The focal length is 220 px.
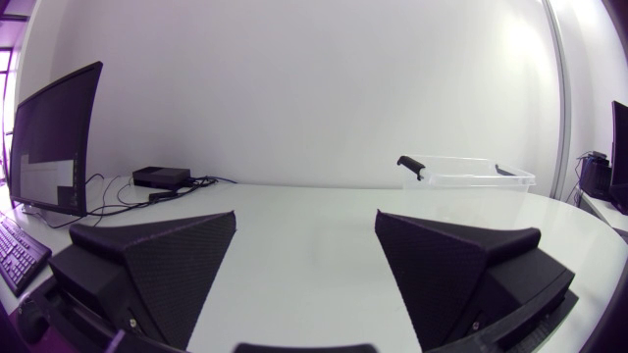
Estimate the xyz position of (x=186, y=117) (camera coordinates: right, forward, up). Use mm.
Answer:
(-472, 792, 172)

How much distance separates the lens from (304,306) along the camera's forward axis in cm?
26.2

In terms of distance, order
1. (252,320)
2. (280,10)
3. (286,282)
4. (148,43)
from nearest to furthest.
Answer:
(252,320), (286,282), (280,10), (148,43)

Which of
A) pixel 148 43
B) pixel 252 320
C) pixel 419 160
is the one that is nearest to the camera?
pixel 252 320

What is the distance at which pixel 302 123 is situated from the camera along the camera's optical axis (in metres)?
0.769

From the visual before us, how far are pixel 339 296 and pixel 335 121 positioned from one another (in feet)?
1.929

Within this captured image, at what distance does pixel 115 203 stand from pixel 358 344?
0.765 meters

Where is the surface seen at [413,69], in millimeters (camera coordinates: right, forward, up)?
(396, 693, 331)

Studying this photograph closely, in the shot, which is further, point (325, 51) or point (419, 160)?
point (325, 51)

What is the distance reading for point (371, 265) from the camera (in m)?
0.353

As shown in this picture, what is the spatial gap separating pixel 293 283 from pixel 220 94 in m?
0.699

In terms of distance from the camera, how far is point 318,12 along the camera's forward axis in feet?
2.213

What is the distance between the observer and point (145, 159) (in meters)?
0.847

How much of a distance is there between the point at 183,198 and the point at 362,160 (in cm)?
62.7

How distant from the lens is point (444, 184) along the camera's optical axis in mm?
274

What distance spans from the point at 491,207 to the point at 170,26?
1429mm

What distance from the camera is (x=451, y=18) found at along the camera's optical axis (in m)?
0.622

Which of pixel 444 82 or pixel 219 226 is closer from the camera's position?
pixel 219 226

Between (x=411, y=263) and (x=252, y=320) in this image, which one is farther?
(x=252, y=320)

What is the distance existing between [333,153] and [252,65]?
17.01 inches

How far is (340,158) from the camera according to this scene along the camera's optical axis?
787 millimetres

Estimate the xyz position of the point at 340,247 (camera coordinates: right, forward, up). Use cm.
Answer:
(7.1, 41.8, -17.6)

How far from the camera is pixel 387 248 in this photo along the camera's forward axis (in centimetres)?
8.9
